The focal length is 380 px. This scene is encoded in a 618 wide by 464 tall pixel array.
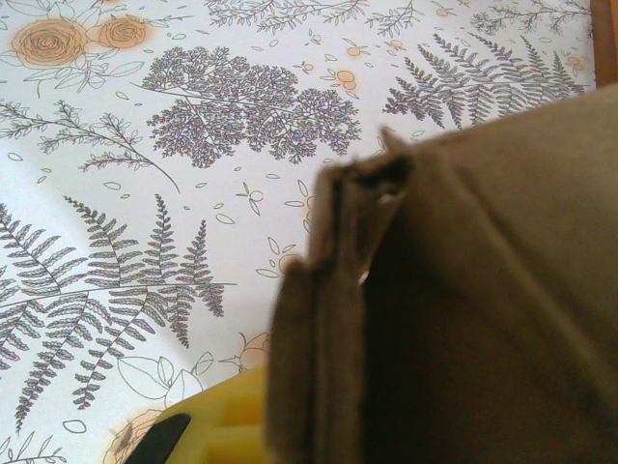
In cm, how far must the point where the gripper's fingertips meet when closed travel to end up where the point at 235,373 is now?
8.3

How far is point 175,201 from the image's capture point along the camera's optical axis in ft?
0.630

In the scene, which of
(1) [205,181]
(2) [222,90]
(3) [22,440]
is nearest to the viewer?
(3) [22,440]

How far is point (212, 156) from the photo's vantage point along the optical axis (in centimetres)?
20.6

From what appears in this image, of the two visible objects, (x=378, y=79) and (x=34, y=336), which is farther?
(x=378, y=79)

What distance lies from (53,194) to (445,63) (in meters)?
0.255

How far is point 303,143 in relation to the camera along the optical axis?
21.7cm

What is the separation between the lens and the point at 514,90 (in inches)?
10.23

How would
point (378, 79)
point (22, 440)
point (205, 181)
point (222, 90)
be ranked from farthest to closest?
point (378, 79) → point (222, 90) → point (205, 181) → point (22, 440)

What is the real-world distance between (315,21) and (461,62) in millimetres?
107

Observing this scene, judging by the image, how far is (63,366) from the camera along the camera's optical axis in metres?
0.155

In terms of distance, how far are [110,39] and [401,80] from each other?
0.608ft

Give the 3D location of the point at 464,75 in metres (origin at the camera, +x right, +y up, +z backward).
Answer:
(0.106, 0.109, -0.259)

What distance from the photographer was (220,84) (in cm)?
22.7

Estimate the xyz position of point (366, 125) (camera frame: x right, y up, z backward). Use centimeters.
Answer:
(3.3, 6.5, -22.9)

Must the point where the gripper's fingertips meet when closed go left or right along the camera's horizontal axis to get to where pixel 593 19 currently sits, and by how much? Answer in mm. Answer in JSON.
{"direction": "right", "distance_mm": 226}

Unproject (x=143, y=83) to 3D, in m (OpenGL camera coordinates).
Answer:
(-0.099, 0.088, -0.219)

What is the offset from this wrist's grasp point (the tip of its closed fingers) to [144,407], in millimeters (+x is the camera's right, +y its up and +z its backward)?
(-71, -38, -60)

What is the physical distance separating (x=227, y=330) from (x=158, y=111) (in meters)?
0.130

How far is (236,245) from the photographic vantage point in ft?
0.613

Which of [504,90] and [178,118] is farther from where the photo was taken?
[504,90]

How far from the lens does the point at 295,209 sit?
20.0cm

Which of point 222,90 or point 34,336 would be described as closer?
point 34,336

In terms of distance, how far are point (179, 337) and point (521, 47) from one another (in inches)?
12.09

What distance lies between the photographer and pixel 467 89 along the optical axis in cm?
25.4

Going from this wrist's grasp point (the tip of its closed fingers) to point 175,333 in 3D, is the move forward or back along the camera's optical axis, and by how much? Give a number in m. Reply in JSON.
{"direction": "forward", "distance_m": 0.073}
